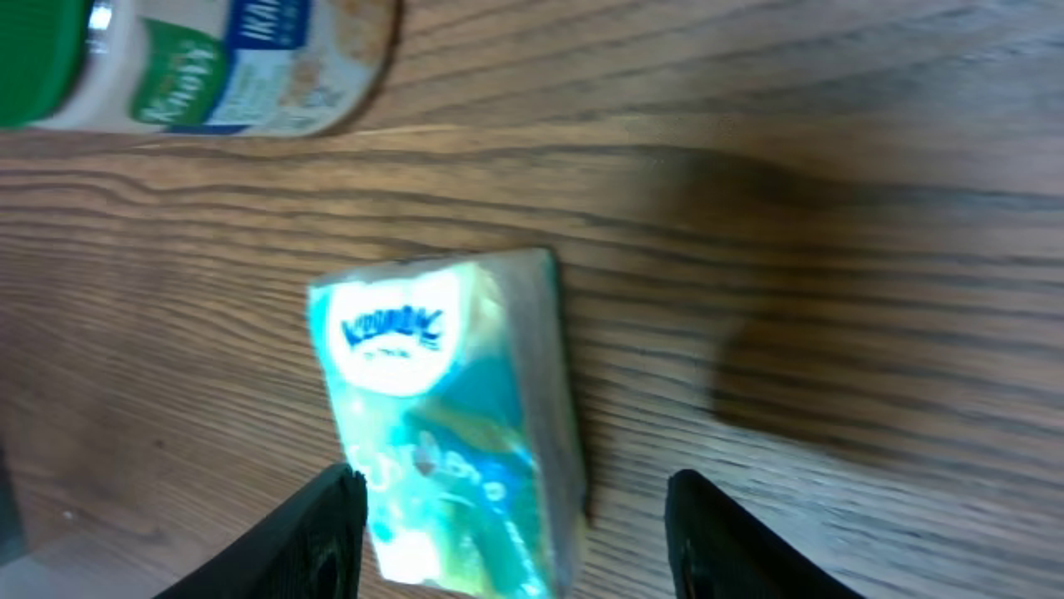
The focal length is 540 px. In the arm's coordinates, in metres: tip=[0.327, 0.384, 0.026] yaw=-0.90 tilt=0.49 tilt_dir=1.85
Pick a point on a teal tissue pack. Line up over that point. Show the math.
Teal tissue pack: at (434, 330)
Where the gripper would land: (563, 450)
Offset right in the picture ~ -0.024 m
Offset up in the picture ~ 0.025 m
Picture right, in the arm's axes = (cos(yaw), sin(yaw)) = (cos(-0.90), sin(-0.90)) = (0.622, -0.783)
Picture up, in the arm's axes = (-sin(yaw), cos(yaw)) = (0.783, 0.622)
Move = offset right * picture right + offset up * picture up = -0.024 * (0.622, -0.783) + 0.025 * (0.783, 0.622) = (0.005, 0.034) m
Goal = tip + move = (0.327, 0.384) + (0.005, 0.034) = (0.332, 0.418) m
Distance to move = sqrt(0.005**2 + 0.034**2) = 0.034 m
Lined up before the move (within 0.02 m)? 0.034 >= 0.02, so no
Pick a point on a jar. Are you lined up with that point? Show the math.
Jar: at (187, 67)
Where the gripper would land: (563, 450)
Offset right in the picture ~ -0.057 m
Offset up in the picture ~ 0.072 m
Picture right, in the arm's axes = (cos(yaw), sin(yaw)) = (cos(-0.90), sin(-0.90)) = (0.622, -0.783)
Picture up, in the arm's axes = (-sin(yaw), cos(yaw)) = (0.783, 0.622)
Move = offset right * picture right + offset up * picture up = -0.057 * (0.622, -0.783) + 0.072 * (0.783, 0.622) = (0.021, 0.089) m
Goal = tip + move = (0.327, 0.384) + (0.021, 0.089) = (0.348, 0.473) m
Distance to move = sqrt(0.021**2 + 0.089**2) = 0.091 m
Lined up (within 0.02 m)? 0.091 >= 0.02, so no
